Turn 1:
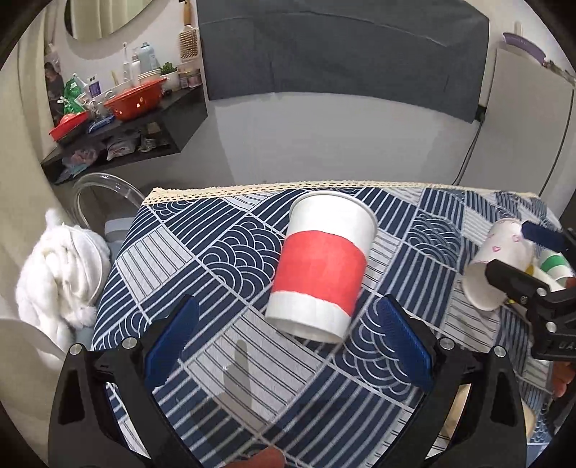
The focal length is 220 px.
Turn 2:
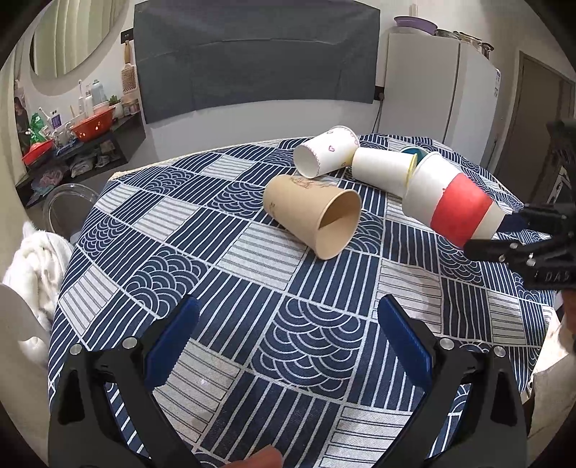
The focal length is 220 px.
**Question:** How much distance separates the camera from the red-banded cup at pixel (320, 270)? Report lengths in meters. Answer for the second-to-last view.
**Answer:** The red-banded cup at pixel (320, 270) appears at a camera distance of 0.126 meters.

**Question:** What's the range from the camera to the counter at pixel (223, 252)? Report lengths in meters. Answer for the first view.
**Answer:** The distance between the lens and the counter at pixel (223, 252) is 0.205 meters.

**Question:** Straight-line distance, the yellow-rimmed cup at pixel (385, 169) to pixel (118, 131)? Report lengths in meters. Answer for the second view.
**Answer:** The yellow-rimmed cup at pixel (385, 169) and pixel (118, 131) are 0.764 meters apart.

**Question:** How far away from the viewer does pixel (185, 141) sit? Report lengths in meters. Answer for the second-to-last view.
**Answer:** The camera is separated from pixel (185, 141) by 0.544 meters.

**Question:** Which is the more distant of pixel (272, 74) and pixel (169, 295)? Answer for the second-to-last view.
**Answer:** Ranking pixel (272, 74) and pixel (169, 295) by depth, the farther comes out as pixel (272, 74).

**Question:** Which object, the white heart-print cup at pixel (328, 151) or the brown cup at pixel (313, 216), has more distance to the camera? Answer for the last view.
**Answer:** Of the pair the white heart-print cup at pixel (328, 151) and the brown cup at pixel (313, 216), the one farther out is the white heart-print cup.

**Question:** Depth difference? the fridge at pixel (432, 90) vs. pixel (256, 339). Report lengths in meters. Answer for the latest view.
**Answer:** Along the depth axis, the fridge at pixel (432, 90) lies beyond pixel (256, 339) by 0.535 meters.

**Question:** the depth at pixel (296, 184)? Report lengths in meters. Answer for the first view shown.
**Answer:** The image puts pixel (296, 184) at a depth of 0.275 meters.

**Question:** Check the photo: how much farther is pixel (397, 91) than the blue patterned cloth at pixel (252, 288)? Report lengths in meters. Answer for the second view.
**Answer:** Depth-wise, pixel (397, 91) exceeds the blue patterned cloth at pixel (252, 288) by 0.708 meters.

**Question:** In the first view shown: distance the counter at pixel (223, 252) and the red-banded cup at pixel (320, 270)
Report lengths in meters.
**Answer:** In the real scene, the counter at pixel (223, 252) and the red-banded cup at pixel (320, 270) are separated by 0.113 meters, point to point.

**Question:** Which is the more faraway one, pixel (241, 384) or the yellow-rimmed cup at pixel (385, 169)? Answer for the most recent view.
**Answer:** Of pixel (241, 384) and the yellow-rimmed cup at pixel (385, 169), the one with the larger depth is the yellow-rimmed cup at pixel (385, 169).

